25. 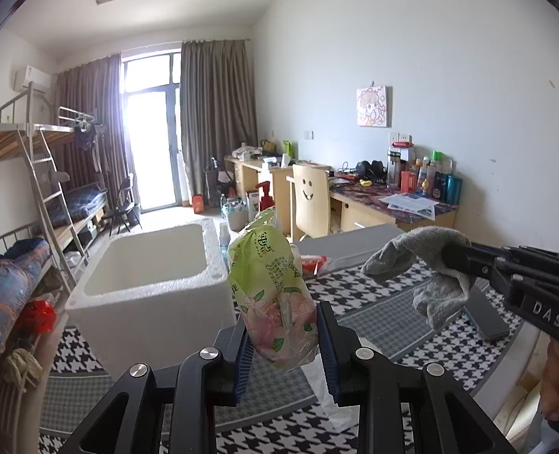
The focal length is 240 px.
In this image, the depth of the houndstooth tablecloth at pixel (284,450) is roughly 165 millimetres.
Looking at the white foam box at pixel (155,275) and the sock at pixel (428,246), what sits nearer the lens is the sock.
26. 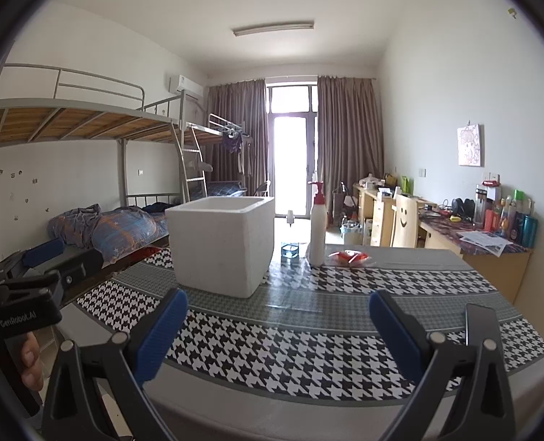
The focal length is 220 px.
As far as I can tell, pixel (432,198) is 1708 millimetres from the camera.
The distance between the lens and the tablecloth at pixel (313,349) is 254 millimetres.
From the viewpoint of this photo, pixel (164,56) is 2502 millimetres away.
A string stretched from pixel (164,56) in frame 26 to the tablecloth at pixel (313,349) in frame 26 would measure 4033 millimetres.
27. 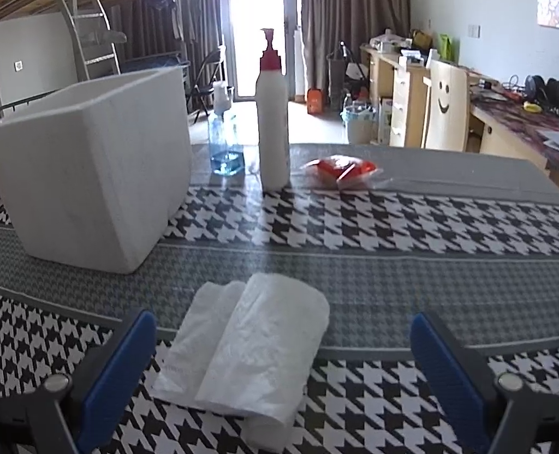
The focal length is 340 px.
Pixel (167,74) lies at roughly 308 millimetres from the camera.
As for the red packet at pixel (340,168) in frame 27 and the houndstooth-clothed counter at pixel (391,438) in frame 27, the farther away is the red packet.
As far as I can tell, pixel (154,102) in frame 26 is 1974 millimetres from the camera.
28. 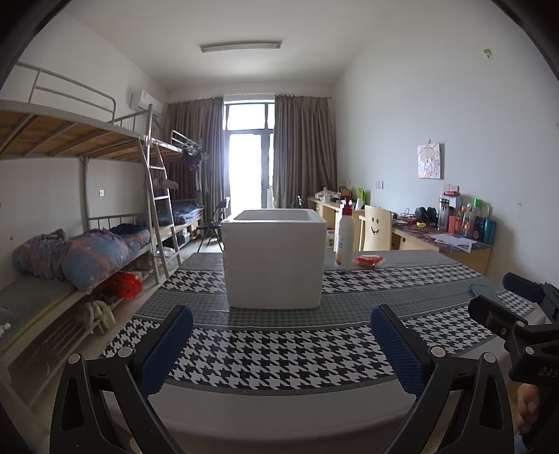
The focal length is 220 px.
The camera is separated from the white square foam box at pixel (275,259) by 350 millimetres.
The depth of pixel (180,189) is 3693 millimetres.
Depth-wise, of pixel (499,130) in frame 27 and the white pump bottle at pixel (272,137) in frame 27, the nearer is the white pump bottle at pixel (272,137) in frame 27.
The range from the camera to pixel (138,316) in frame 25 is 174 millimetres.
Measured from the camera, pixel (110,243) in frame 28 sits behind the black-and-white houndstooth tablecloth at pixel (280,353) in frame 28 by 796 millimetres.
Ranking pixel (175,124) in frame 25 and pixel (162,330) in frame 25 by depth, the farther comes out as pixel (175,124) in frame 25.
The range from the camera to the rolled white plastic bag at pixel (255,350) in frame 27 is 196 millimetres.
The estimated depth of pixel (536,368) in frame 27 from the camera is 180 millimetres.
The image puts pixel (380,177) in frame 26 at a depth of 3530 millimetres.
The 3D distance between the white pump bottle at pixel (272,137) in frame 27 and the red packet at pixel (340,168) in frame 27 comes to 96 millimetres.
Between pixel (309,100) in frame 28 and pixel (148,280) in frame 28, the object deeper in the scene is pixel (309,100) in frame 28.
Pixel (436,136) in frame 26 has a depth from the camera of 1518 millimetres.
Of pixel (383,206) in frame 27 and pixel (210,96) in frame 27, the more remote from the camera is pixel (210,96) in frame 27.
